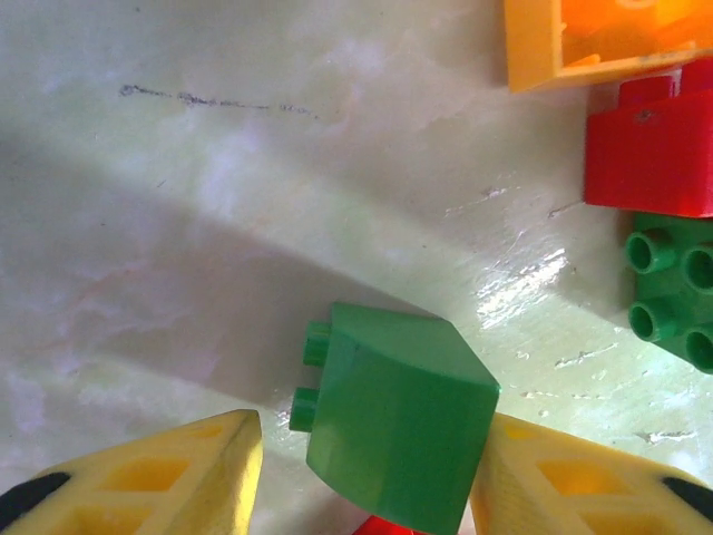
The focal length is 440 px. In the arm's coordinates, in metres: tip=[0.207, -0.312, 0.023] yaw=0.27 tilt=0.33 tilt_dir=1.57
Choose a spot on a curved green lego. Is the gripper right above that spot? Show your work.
Curved green lego: pixel (399, 420)
Where the gripper would land: (361, 404)
Error right in the image ≈ 0.005 m
Error up in the image ≈ 0.007 m (measured in the arm's xy plane; from this camera angle, the point appears below the landing spot)
Image right, in the arm's axes = (cos(yaw), sin(yaw)) = (cos(0.27), sin(0.27)) = (0.964, 0.267)
Image up, in the arm's axes = (-sin(yaw), cos(yaw)) = (-0.267, 0.964)
Move = error right × image right + error up × image up = 0.005 × (0.964, 0.267) + 0.007 × (-0.267, 0.964) = (0.003, 0.008) m
New position = tip + move = (0.207, -0.312) + (0.003, 0.008) = (0.210, -0.304) m
Length of the move = √(0.003² + 0.008²) = 0.009 m
Lined up (within 0.02 m)? 0.009 < 0.02, so yes
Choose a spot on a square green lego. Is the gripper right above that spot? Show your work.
Square green lego: pixel (670, 250)
Where the gripper would land: (361, 404)
Error right in the image ≈ 0.061 m
Error up in the image ≈ 0.035 m
Image right, in the arm's axes = (cos(yaw), sin(yaw)) = (cos(0.27), sin(0.27)) = (0.964, 0.267)
Image up, in the arm's axes = (-sin(yaw), cos(yaw)) = (-0.267, 0.964)
Move = error right × image right + error up × image up = 0.061 × (0.964, 0.267) + 0.035 × (-0.267, 0.964) = (0.049, 0.050) m
New position = tip + move = (0.207, -0.312) + (0.049, 0.050) = (0.256, -0.262) m
Length of the move = √(0.049² + 0.050²) = 0.070 m
Lined up (within 0.02 m)? 0.070 ≥ 0.02, so no
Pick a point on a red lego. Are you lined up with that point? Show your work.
Red lego: pixel (650, 147)
Where the gripper would land: (361, 404)
Error right in the image ≈ 0.048 m
Error up in the image ≈ 0.054 m
Image right, in the arm's axes = (cos(yaw), sin(yaw)) = (cos(0.27), sin(0.27)) = (0.964, 0.267)
Image up, in the arm's axes = (-sin(yaw), cos(yaw)) = (-0.267, 0.964)
Move = error right × image right + error up × image up = 0.048 × (0.964, 0.267) + 0.054 × (-0.267, 0.964) = (0.032, 0.065) m
New position = tip + move = (0.207, -0.312) + (0.032, 0.065) = (0.239, -0.247) m
Length of the move = √(0.032² + 0.065²) = 0.072 m
Lined up (within 0.02 m)? 0.072 ≥ 0.02, so no
